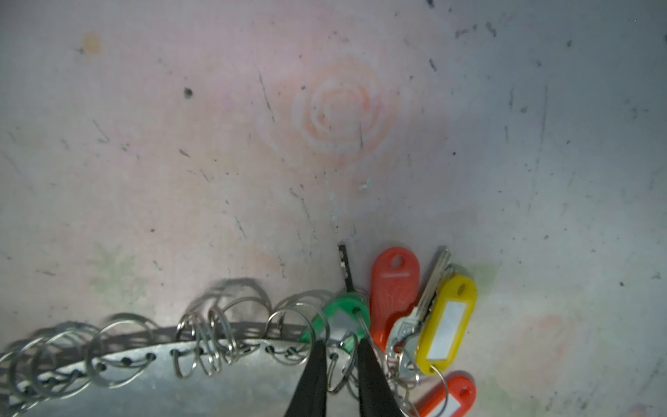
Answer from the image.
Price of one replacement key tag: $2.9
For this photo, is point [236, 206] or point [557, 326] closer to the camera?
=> point [236, 206]
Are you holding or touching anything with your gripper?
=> My fingers are right by the metal rings and keys, but I can't tell from this view whether they are gripping or touching any.
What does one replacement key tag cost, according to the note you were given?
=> $2.9
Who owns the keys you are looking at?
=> I can't tell who owns them from a photo.
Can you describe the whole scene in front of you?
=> I see a pale, scuffed surface with dark marks and faint coloured stains. Along the lower part there is a strip with many metal rings, next to keys and plastic tags in red, yellow and green. Two dark gripper fingers reach in from the bottom edge.
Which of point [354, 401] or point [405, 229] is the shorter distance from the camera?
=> point [354, 401]
